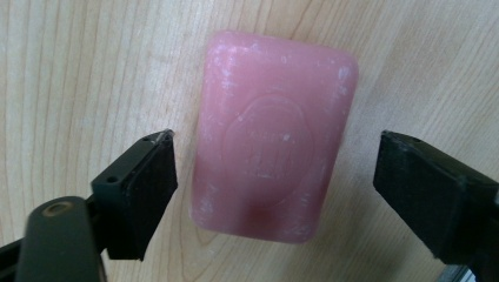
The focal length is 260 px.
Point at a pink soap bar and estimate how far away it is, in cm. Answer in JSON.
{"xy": [279, 85], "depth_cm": 7.7}
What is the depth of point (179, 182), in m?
0.126
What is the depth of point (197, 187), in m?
0.087
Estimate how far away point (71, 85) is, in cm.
11.4
